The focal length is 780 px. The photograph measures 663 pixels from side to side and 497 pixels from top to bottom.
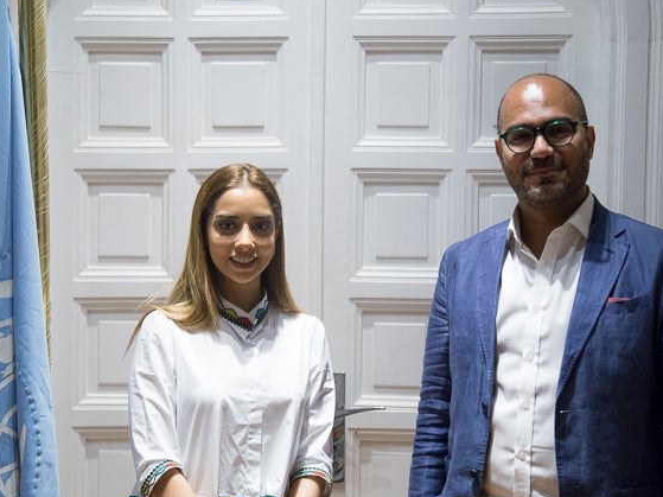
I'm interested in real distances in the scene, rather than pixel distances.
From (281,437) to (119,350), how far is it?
903 millimetres

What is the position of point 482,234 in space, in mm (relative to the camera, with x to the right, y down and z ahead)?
(351, -33, 1812)

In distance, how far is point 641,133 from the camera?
2287 millimetres

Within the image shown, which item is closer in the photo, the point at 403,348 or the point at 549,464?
the point at 549,464

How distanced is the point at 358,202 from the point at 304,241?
0.69 ft

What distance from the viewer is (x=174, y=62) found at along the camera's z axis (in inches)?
96.7

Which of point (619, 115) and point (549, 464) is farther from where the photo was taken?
point (619, 115)

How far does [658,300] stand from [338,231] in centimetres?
111

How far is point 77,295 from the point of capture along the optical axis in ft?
8.18

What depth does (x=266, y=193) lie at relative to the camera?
6.26ft

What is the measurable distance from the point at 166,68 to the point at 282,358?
110cm

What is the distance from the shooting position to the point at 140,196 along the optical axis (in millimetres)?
2485

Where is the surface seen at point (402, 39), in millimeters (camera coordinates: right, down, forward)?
(220, -646, 2411)

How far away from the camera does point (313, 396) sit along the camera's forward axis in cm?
187

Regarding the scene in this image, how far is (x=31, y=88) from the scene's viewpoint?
173cm

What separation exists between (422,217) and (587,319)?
3.09 feet

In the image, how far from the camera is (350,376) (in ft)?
8.05

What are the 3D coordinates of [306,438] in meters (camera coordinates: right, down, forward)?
(-0.06, 0.45, 1.85)

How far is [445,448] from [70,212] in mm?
1418

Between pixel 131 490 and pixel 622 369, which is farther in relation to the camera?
pixel 131 490

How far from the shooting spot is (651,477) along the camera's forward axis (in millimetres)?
1549
